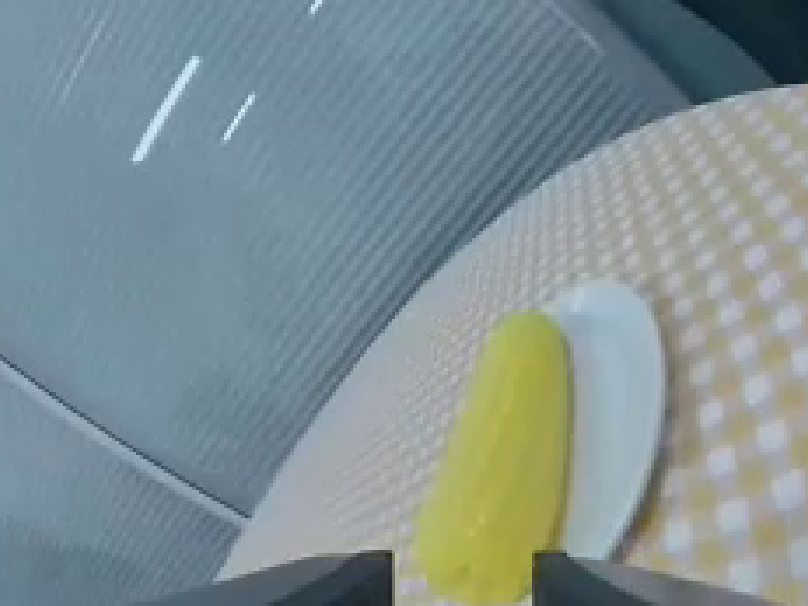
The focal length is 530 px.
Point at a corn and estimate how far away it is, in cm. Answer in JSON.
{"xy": [498, 499], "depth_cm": 20.7}
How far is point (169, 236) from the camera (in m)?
0.82
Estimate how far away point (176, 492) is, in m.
0.98
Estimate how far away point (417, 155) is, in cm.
80.2
